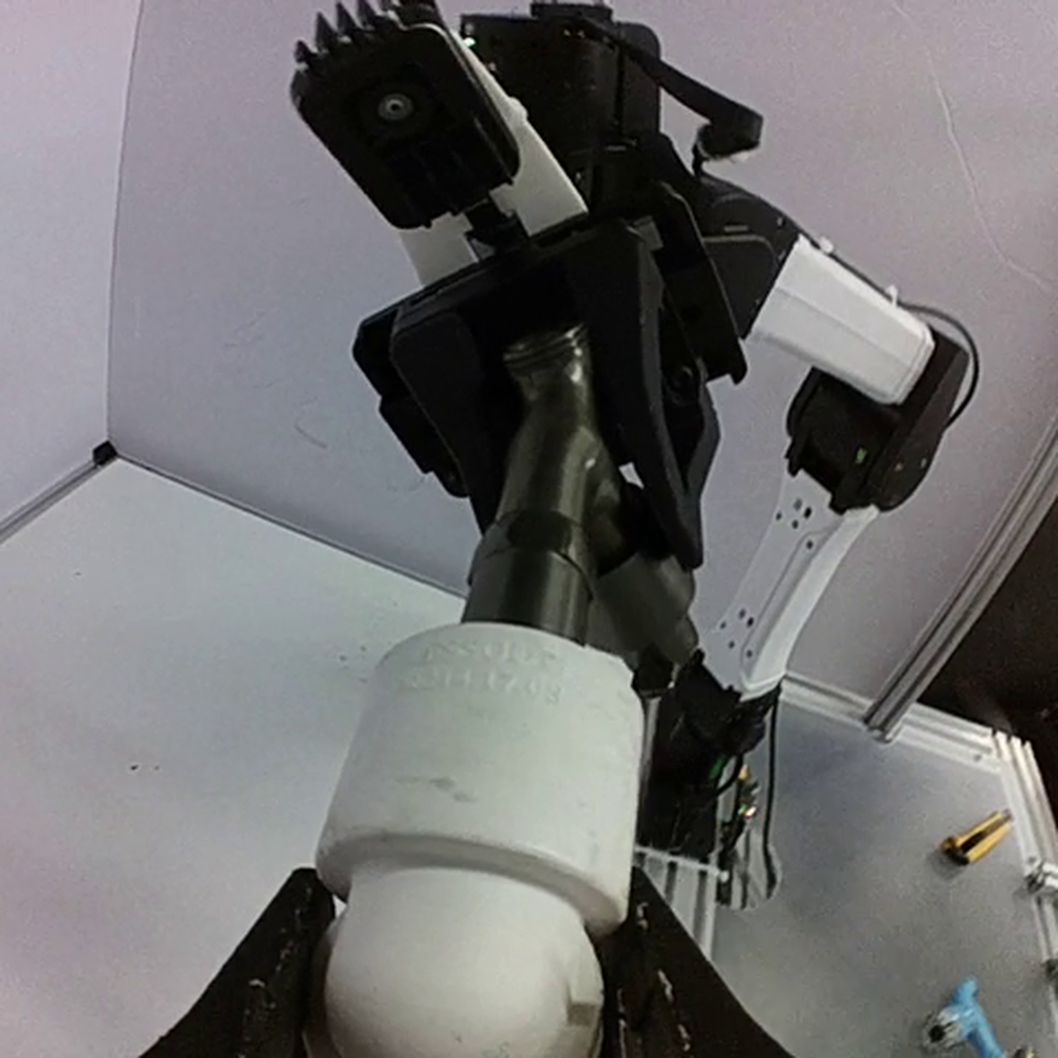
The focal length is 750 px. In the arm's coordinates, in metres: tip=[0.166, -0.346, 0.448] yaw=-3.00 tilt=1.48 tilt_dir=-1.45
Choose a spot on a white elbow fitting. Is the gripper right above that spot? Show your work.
White elbow fitting: pixel (477, 847)
Where the gripper would land: (477, 896)
Gap right in the image ≈ -0.007 m
Gap up in the image ≈ -0.013 m (measured parallel to the ground, though from here the point appears above the landing spot)
Image right, in the arm's axes = (cos(yaw), sin(yaw)) = (cos(-3.00), sin(-3.00)) = (-0.990, -0.141)
Image up, in the arm's axes = (-sin(yaw), cos(yaw)) = (0.141, -0.990)
Move = gap right × image right + gap up × image up = -0.007 × (-0.990, -0.141) + (-0.013) × (0.141, -0.990) = (0.005, 0.014) m
New position = tip + move = (0.166, -0.346) + (0.005, 0.014) = (0.171, -0.332) m
Distance to move = √(0.005² + 0.014²) = 0.015 m
Lined up (within 0.02 m)? 0.015 < 0.02, so yes
